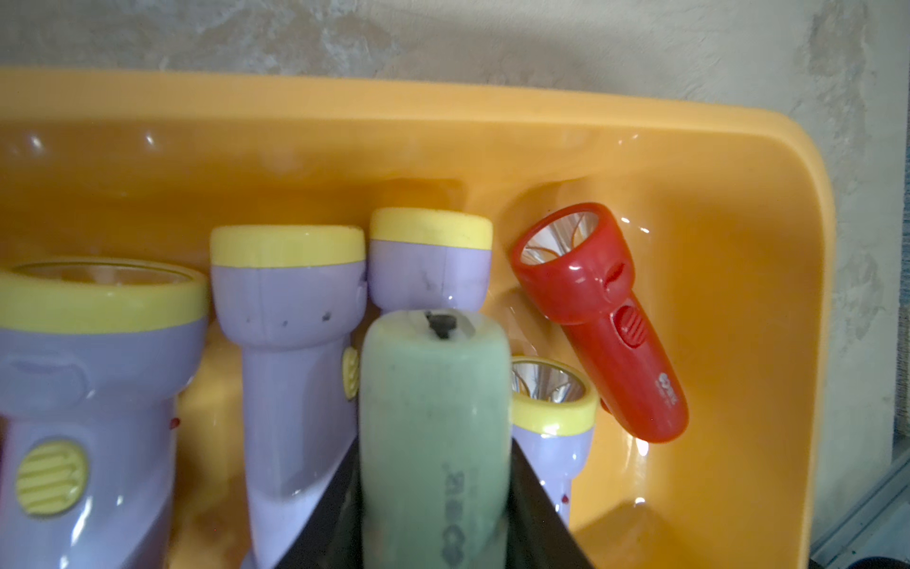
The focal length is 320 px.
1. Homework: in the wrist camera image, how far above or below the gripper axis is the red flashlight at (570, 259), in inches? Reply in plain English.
Just 1.4 inches up.
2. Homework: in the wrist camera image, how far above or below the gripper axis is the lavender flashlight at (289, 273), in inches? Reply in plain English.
Just 1.9 inches up.
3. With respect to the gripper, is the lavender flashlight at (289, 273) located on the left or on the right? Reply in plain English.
Easy: left.
